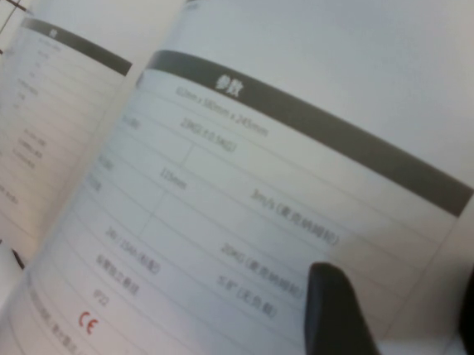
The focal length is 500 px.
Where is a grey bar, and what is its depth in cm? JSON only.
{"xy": [368, 150], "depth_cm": 12.2}
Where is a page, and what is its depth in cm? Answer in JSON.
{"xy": [290, 135], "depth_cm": 12.7}
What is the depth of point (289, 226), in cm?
12.4
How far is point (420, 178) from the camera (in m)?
0.119
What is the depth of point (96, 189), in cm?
15.5
